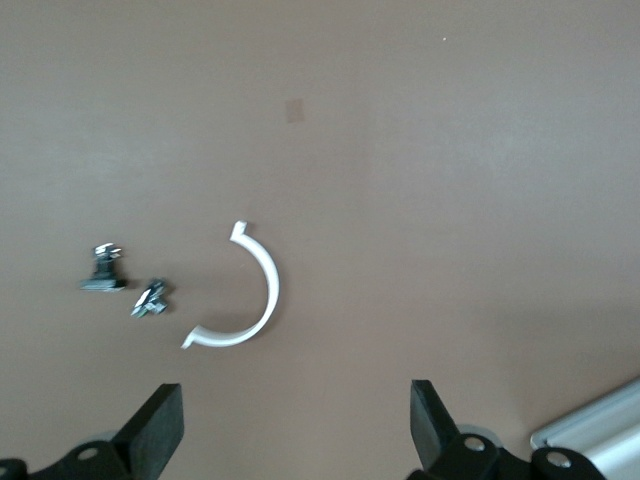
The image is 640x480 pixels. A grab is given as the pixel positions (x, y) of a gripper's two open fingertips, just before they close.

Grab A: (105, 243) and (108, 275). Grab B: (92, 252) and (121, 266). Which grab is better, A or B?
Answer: B

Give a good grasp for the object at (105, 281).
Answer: [[98, 239], [120, 297]]

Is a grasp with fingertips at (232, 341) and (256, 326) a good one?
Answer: No

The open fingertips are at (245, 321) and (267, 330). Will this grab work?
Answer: Yes

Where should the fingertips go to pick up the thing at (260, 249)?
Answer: [[259, 306], [278, 315]]

